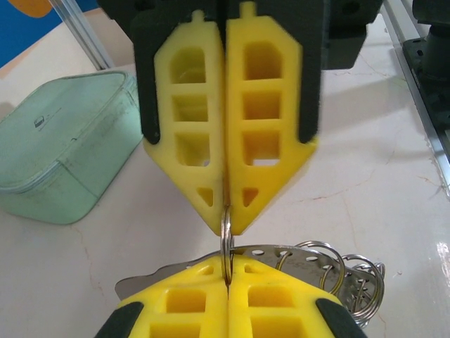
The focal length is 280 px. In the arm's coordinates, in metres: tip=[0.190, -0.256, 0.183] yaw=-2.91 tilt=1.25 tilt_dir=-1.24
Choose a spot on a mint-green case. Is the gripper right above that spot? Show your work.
Mint-green case: pixel (69, 137)
Spot straight below the gripper: (230, 271)
Gap right in the image ≈ -0.244 m
Gap up in the image ≈ 0.248 m
Image right, in the arm's axes = (cos(yaw), sin(yaw)) = (cos(-2.91), sin(-2.91)) = (-0.973, -0.230)
Image up, in the arm's axes = (-sin(yaw), cos(yaw)) = (0.230, -0.973)
Move = gap right * image right + gap up * image up = -0.244 * (-0.973, -0.230) + 0.248 * (0.230, -0.973) = (0.294, -0.185) m
New position = tip + move = (0.190, -0.256) + (0.294, -0.185) = (0.484, -0.441) m
Length of the move = sqrt(0.294^2 + (-0.185)^2) = 0.347 m
Lined up (within 0.02 m)? 0.347 >= 0.02, so no
